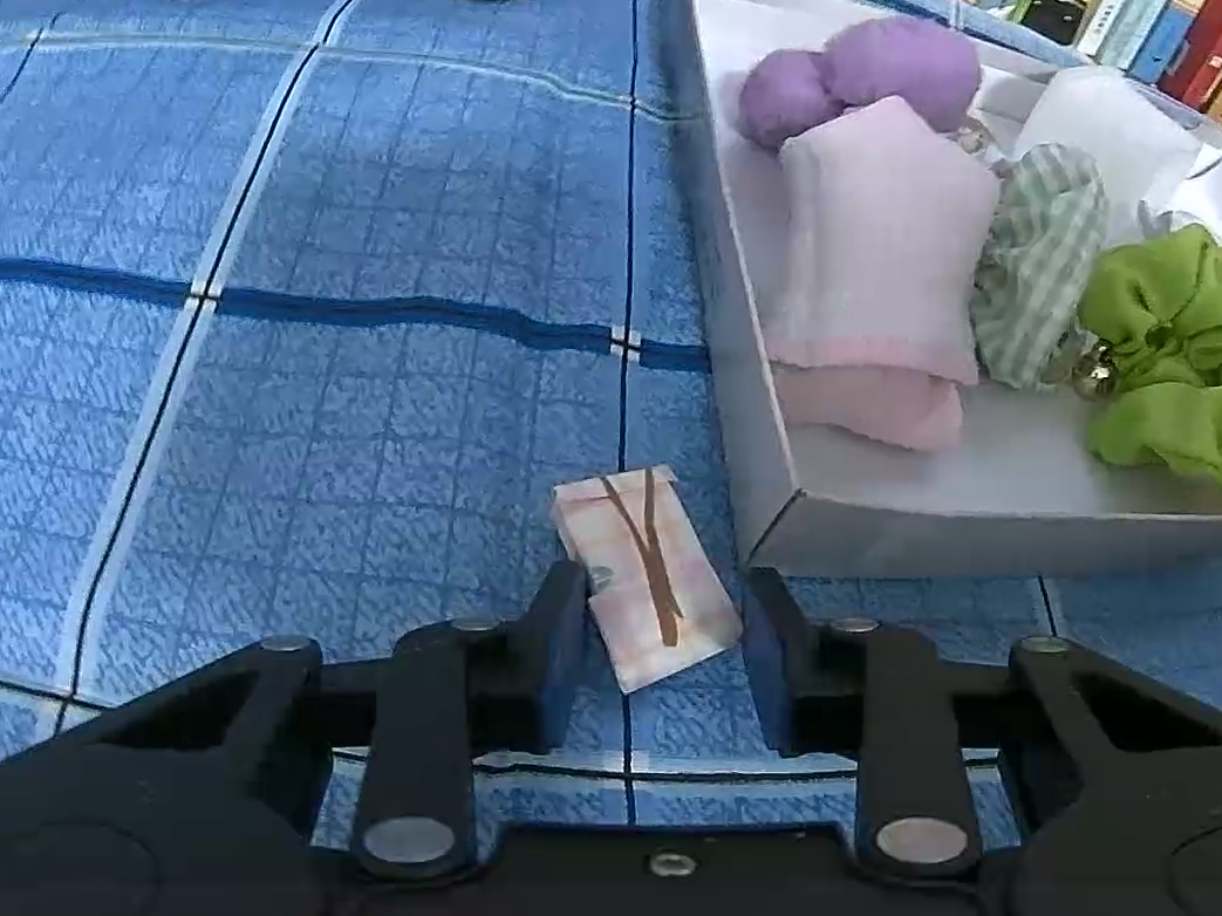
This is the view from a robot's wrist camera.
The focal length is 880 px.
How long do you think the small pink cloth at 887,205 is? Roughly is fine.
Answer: 8 centimeters.
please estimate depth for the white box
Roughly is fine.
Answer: 16 centimeters.
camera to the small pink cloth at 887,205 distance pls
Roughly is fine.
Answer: 19 centimeters.
